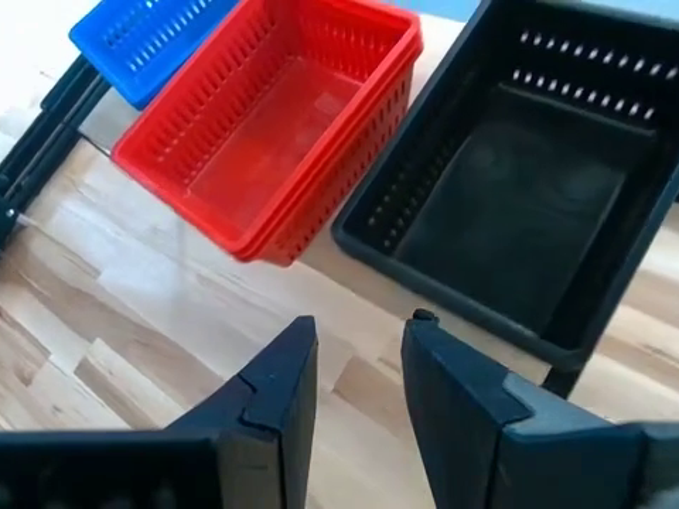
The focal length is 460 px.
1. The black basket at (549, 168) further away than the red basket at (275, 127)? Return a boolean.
False
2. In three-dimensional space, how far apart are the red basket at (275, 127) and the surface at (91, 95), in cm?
Approximately 42 centimetres
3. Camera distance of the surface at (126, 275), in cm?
Approximately 49 centimetres
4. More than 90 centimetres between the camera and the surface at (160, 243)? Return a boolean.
False
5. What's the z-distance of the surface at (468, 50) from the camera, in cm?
Approximately 23 centimetres
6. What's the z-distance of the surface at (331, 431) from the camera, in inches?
Approximately 15 inches
